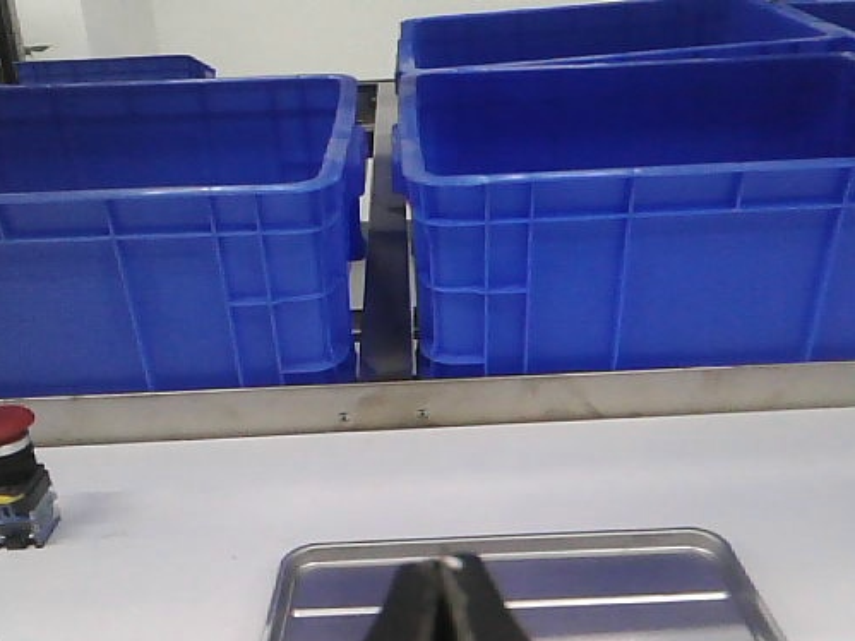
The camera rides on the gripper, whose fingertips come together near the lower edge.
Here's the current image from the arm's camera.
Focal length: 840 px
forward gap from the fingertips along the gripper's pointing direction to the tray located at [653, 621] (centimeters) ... 24.1
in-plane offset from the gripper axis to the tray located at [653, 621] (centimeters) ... 10.4 to the right, 17.2 down
